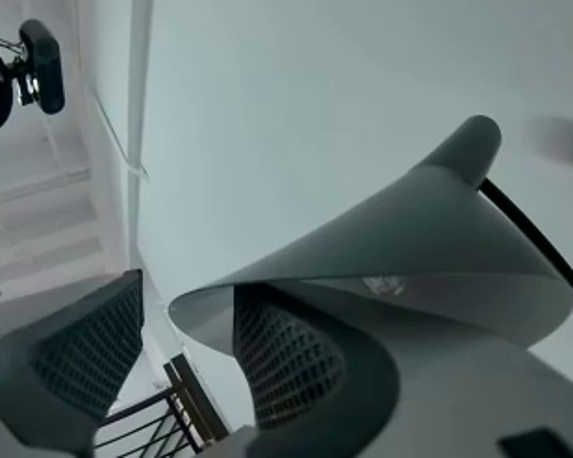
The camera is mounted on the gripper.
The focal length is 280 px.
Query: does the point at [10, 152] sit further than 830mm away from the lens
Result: Yes.
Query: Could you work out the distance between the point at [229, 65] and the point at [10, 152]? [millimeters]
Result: 2487mm.
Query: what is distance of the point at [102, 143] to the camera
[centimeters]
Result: 144.8cm.
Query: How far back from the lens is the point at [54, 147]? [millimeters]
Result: 1830mm.
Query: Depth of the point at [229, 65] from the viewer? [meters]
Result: 0.505m.
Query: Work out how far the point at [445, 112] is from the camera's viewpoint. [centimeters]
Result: 31.0cm.
